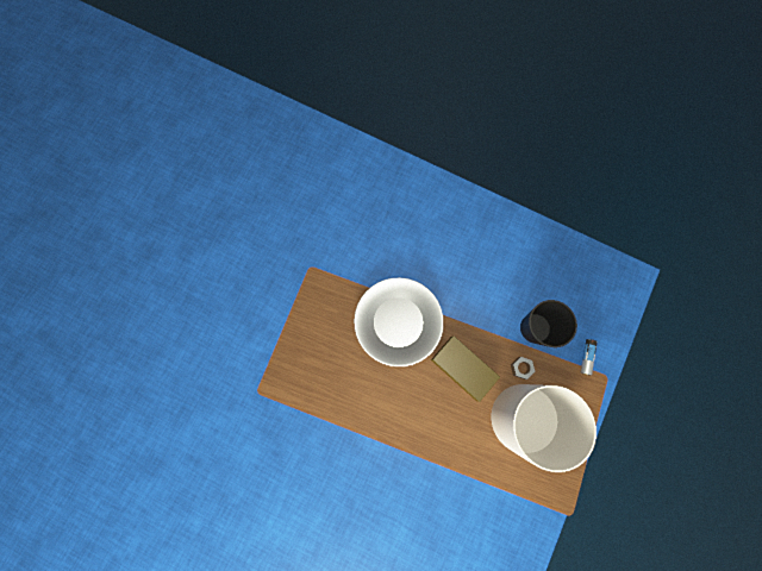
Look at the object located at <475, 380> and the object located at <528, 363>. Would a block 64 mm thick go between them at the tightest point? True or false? false
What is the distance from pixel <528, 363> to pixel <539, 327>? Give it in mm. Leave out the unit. 82
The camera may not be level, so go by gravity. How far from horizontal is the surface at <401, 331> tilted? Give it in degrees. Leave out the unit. 0
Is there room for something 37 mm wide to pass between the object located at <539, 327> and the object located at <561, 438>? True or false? true
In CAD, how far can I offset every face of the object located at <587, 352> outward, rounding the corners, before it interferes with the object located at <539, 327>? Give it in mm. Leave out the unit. 68
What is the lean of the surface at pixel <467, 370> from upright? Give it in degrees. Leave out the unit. 90
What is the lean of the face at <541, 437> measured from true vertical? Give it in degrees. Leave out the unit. 90
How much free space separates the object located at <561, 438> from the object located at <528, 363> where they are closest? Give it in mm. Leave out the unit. 10
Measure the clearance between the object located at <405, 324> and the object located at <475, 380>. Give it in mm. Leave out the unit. 10
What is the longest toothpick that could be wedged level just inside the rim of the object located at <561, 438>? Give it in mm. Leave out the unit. 131
